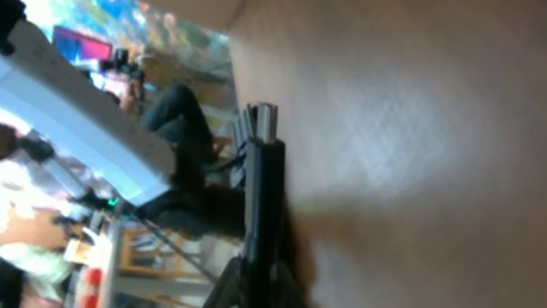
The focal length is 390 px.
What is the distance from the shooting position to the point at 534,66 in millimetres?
248

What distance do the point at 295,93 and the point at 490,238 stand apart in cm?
31.9

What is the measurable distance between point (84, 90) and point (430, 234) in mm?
310

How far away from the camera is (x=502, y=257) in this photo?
24.2 centimetres

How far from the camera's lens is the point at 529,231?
0.23m

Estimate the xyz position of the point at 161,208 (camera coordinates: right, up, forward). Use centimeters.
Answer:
(-12.1, -5.8, 41.9)

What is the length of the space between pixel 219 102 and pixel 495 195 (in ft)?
6.42

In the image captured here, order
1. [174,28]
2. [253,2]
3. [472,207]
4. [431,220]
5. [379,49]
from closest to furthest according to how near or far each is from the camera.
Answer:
1. [472,207]
2. [431,220]
3. [379,49]
4. [253,2]
5. [174,28]

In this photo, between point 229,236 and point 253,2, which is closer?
point 229,236

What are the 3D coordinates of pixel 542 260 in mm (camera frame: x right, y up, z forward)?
(151, -60, 223)

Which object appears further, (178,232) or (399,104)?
(178,232)

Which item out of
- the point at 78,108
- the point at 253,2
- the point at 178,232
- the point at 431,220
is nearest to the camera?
the point at 431,220

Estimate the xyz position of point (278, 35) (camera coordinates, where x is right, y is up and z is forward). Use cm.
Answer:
(0.8, 18.9, 60.8)

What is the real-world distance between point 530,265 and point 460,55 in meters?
0.16

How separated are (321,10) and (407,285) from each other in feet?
1.18

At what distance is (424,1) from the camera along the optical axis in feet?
1.13

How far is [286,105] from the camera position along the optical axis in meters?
0.54

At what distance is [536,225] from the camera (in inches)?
9.01

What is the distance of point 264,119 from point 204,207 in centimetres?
36.2

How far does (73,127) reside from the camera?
0.33 metres

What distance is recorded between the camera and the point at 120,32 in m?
2.01

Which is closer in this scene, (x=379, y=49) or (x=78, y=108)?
(x=78, y=108)

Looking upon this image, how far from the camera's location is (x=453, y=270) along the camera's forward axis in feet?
0.88
